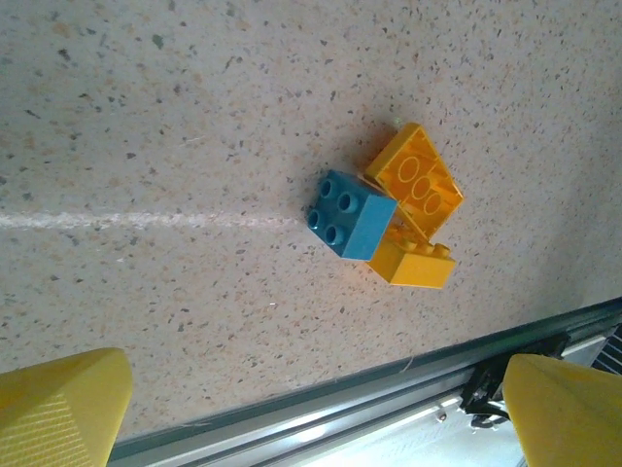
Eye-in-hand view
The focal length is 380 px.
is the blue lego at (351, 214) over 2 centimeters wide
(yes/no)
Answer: Yes.
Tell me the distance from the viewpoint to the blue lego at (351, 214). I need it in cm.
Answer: 16.7 centimeters.
